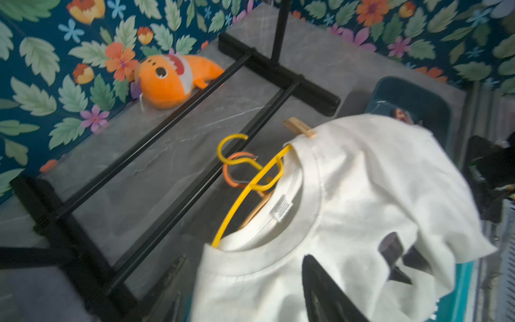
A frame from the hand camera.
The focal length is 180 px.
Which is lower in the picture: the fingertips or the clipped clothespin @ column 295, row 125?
In the picture, the fingertips appear lower than the clipped clothespin @ column 295, row 125.

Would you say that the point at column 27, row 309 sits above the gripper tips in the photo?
No.

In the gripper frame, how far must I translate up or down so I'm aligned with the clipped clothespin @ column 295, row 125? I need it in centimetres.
The clipped clothespin @ column 295, row 125 is 0.4cm up.

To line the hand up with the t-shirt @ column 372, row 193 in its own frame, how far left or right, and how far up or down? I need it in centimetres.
Shift 16.8cm to the right and 5.7cm down.

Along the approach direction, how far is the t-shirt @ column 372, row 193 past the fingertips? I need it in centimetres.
13.6cm.

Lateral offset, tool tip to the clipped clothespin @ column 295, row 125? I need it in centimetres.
From here, 7.9cm to the right.

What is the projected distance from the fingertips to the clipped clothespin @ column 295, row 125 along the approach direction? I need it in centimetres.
23.1cm along the approach axis.

